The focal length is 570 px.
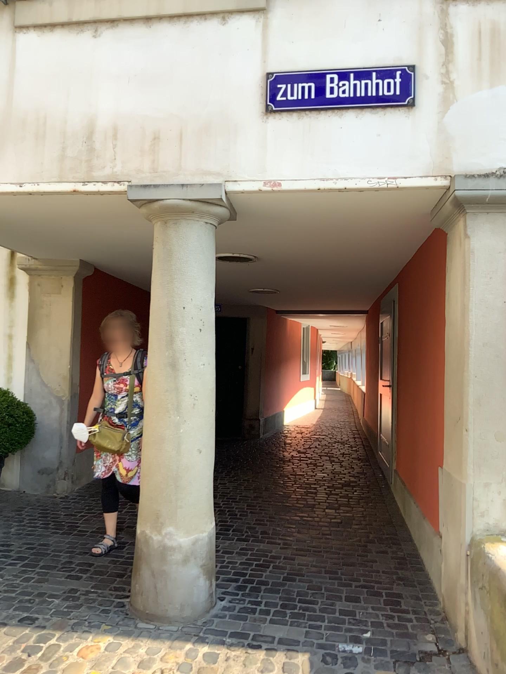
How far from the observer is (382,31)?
2844mm

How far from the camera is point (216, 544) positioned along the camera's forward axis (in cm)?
391

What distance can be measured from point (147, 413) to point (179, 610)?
1.01 m

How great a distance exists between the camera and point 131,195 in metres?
2.91

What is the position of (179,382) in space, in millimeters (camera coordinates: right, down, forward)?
(-385, 241, 2910)

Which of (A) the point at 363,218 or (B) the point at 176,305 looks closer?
(B) the point at 176,305

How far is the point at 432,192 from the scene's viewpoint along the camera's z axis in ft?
9.38

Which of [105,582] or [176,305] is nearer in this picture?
[176,305]

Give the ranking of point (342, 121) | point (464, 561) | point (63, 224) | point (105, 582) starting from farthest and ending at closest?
point (63, 224) > point (105, 582) > point (342, 121) > point (464, 561)

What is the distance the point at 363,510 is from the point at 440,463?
1.84 meters

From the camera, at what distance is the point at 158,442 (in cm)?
296

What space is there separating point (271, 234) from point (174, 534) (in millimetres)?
2024

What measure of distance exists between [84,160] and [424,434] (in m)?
2.85

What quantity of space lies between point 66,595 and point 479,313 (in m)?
2.63

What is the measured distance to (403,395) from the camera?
495 cm

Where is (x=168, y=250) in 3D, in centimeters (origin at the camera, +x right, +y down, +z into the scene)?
(-45, -44, 295)

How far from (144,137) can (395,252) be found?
2192 mm

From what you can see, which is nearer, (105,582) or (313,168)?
(313,168)

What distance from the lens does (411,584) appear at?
3.40 m

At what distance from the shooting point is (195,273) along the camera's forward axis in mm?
2961

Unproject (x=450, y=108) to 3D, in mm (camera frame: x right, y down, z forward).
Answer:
(976, -1129, 2807)

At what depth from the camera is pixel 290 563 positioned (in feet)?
11.9

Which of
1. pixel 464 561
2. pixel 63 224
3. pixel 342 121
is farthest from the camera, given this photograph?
pixel 63 224
